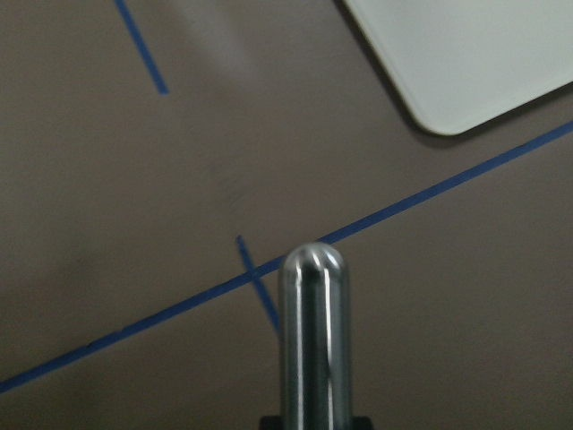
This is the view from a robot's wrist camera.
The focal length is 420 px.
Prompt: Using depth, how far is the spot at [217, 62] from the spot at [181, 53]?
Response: 1.5 inches

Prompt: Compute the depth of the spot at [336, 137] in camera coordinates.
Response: 16.6 inches

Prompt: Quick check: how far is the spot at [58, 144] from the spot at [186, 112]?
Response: 5.1 inches

